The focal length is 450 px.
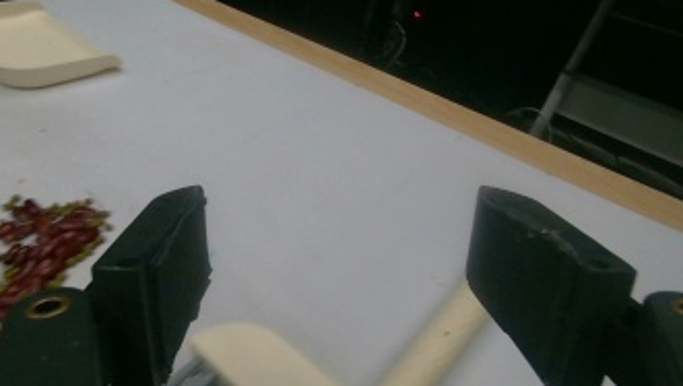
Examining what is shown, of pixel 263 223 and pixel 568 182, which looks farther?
pixel 568 182

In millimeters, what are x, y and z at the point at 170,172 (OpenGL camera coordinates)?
(-122, 15, -310)

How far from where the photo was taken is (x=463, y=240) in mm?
312

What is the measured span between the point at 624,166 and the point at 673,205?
133.4 centimetres

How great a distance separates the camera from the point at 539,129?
163.9cm

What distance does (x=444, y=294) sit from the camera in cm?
27.1

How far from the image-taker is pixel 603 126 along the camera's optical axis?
1.57 m

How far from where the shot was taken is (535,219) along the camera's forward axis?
85 millimetres

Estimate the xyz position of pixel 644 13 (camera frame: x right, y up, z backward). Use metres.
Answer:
(0.871, 0.518, -1.381)

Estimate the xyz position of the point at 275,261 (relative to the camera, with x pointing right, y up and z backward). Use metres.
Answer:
(-0.040, -0.041, -0.265)

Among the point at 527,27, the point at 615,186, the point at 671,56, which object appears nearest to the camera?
the point at 615,186

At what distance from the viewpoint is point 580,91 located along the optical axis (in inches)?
61.59

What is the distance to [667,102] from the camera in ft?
4.73

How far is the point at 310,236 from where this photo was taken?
0.29 metres

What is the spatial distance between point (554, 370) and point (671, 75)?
5.456 ft

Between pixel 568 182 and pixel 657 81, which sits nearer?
pixel 568 182

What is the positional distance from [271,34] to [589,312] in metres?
0.59

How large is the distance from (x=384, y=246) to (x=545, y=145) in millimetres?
268

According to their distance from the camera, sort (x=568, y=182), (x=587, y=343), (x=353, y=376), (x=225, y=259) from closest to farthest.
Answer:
1. (x=587, y=343)
2. (x=353, y=376)
3. (x=225, y=259)
4. (x=568, y=182)

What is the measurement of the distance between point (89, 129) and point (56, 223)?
11.0 centimetres

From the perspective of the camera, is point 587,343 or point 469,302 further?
point 469,302

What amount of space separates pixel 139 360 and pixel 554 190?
376 millimetres

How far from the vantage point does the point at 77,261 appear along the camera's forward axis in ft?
0.77
